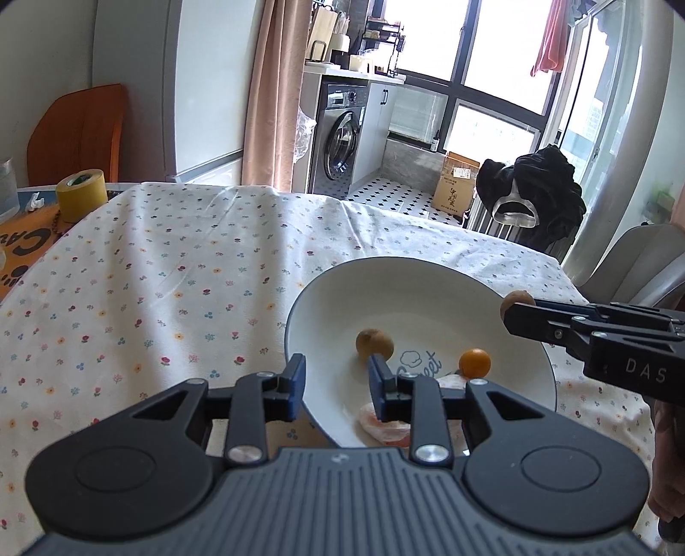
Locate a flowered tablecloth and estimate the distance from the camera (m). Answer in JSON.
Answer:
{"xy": [171, 274], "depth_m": 0.275}

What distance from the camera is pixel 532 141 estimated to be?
2088 mm

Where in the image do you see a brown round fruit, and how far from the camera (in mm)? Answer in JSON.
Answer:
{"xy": [374, 343], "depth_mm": 223}

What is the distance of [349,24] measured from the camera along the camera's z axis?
200.2 centimetres

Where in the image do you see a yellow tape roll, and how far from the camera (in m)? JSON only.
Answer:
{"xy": [81, 195], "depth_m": 0.309}

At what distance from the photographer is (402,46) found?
6.614 feet

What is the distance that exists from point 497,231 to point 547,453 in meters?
1.24

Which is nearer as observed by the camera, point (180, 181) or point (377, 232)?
point (377, 232)

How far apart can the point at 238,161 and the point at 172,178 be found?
303mm

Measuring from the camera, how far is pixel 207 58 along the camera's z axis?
0.70m

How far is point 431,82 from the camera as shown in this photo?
217.7 centimetres

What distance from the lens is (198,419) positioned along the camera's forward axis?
2.94 inches

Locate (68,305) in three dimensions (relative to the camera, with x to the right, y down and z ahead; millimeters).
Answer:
(-248, 18, 214)

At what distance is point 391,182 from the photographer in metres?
2.65

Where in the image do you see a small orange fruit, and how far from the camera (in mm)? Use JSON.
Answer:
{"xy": [474, 362], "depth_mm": 221}

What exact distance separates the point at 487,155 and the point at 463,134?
0.28 m

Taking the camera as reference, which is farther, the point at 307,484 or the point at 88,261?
the point at 88,261

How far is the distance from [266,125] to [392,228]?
868 mm

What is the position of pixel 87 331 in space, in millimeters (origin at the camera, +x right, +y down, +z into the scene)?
(-208, 38, 201)

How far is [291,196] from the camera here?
412 mm

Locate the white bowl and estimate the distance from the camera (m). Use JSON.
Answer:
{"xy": [421, 306], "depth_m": 0.275}

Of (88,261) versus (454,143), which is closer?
(88,261)
